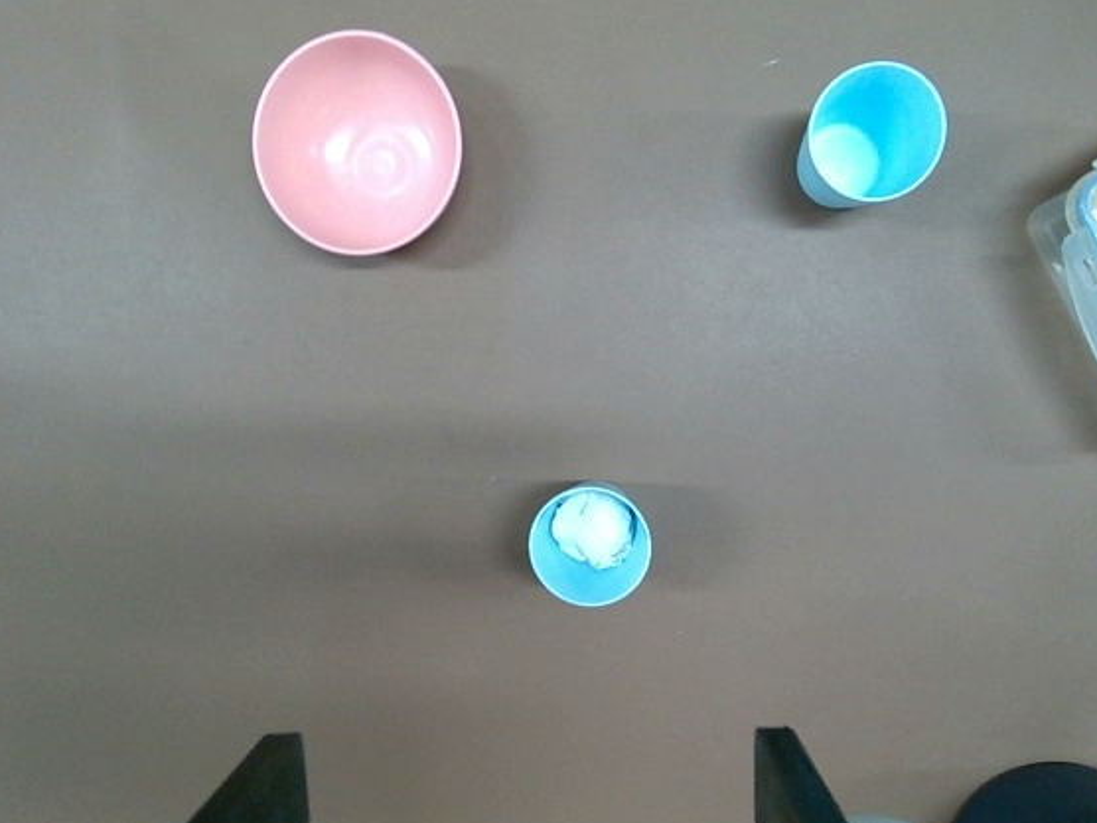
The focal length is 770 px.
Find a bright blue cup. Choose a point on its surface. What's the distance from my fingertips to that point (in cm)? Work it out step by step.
Where the fingertips would meet: at (532, 738), depth ≈ 16.4 cm
Bright blue cup: at (871, 133), depth ≈ 49.0 cm
Forward = object depth - fingertip depth = 49.0 - 16.4 = 32.6 cm
Right of the fingertips ≈ 19.7 cm
Down from the fingertips ≈ -27.1 cm
Distance = sqrt(forward^2 + right^2 + down^2) = sqrt(32.6^2 + 19.7^2 + (-27.1)^2) = 46.7 cm
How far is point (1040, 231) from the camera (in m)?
0.50
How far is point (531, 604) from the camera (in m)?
0.56
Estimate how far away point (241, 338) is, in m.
0.55
